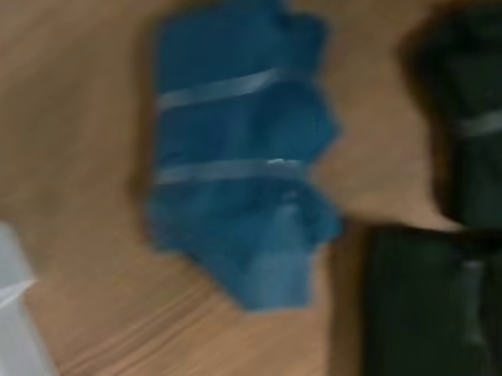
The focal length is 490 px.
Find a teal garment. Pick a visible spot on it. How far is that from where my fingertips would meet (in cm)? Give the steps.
Where the fingertips would meet: pixel (204, 295), depth: about 9.5 cm
Teal garment: pixel (242, 214), depth: about 33.9 cm
Ahead = object depth - fingertip depth = 33.9 - 9.5 = 24.4 cm
Right of the fingertips: about 2.6 cm
Down from the fingertips: about 3.4 cm
Total distance = sqrt(ahead^2 + right^2 + down^2) = sqrt(24.4^2 + 2.6^2 + 3.4^2) = 24.8 cm
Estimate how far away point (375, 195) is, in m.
0.373
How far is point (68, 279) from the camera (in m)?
0.411
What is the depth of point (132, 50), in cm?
44.9
